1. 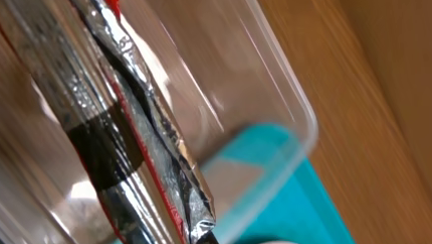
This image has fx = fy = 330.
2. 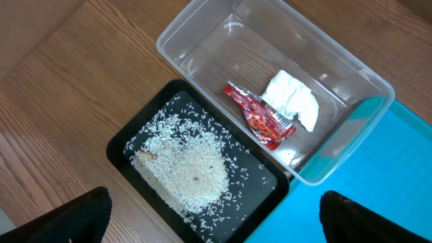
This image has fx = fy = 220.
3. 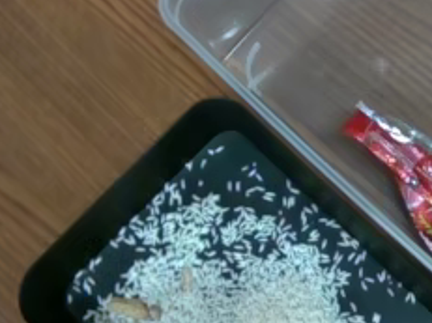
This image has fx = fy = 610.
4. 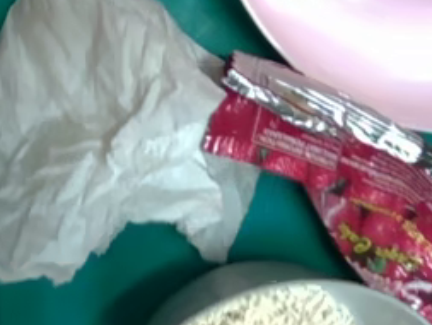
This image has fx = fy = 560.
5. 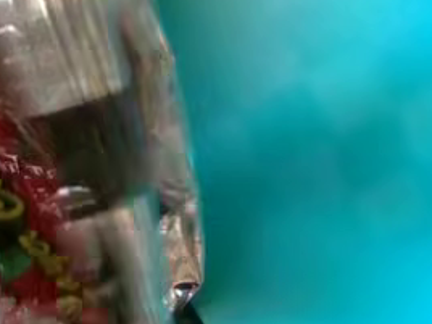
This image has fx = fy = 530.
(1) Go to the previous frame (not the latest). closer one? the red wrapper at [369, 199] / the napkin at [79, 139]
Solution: the napkin
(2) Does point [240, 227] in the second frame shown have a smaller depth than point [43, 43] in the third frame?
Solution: yes
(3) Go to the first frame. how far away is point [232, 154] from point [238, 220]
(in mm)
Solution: 82 mm
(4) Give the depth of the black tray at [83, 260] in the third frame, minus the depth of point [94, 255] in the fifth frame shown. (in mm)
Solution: 349 mm
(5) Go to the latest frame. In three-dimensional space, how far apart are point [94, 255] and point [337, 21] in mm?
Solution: 56 mm
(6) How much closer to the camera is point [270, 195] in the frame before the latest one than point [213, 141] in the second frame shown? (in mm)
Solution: 189 mm
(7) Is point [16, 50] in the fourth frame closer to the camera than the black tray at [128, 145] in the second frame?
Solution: yes
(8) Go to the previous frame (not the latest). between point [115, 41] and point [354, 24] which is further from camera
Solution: point [354, 24]
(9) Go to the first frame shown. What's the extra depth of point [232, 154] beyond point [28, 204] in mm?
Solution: 53 mm
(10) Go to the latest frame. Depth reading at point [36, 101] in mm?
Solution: 72 mm
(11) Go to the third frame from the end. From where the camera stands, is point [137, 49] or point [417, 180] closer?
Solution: point [417, 180]
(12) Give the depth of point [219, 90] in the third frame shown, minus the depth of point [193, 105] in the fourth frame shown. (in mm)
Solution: 285 mm
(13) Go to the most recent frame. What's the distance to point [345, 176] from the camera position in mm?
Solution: 100 mm
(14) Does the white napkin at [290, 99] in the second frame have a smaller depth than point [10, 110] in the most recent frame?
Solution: no
